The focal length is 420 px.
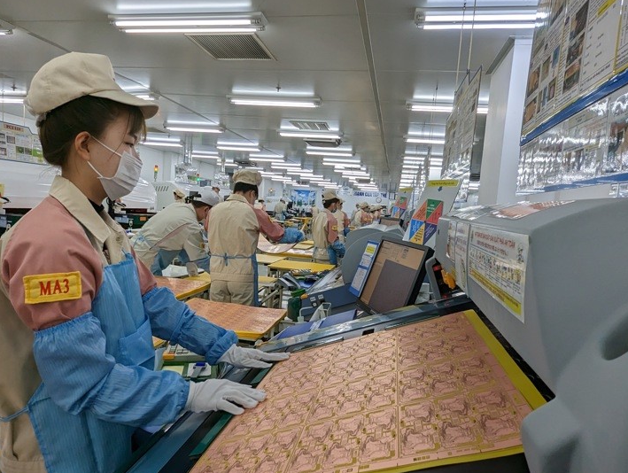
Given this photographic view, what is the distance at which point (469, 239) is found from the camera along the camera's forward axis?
88 centimetres

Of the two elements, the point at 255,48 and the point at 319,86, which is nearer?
the point at 255,48

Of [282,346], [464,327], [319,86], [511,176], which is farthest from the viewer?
[319,86]

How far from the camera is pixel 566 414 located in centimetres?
40

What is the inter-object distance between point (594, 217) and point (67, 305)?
3.49 ft

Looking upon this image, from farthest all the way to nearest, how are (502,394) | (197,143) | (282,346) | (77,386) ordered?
(197,143) → (282,346) → (77,386) → (502,394)

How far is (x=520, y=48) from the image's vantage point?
388 cm

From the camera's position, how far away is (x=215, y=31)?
15.5 feet

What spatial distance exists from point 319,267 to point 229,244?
61.5 inches

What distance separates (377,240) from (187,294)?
71.7 inches

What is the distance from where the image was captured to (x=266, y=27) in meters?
4.66

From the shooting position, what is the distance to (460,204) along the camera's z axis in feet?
16.8

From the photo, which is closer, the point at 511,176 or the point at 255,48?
the point at 511,176

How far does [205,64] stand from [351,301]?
5.16m

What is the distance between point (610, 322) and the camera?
1.46ft

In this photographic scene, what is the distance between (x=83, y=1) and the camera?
4.32m

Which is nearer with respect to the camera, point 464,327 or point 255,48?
point 464,327

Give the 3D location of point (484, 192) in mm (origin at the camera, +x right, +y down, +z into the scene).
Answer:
(1813, -466, 4497)

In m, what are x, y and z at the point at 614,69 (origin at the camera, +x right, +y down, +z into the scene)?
(0.74, -0.41, 1.05)

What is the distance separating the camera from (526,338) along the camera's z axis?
21.5 inches

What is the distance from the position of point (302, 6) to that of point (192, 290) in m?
2.98

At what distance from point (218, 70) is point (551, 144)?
5797mm

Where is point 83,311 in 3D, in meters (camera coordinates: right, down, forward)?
(-0.57, 0.18, 1.03)
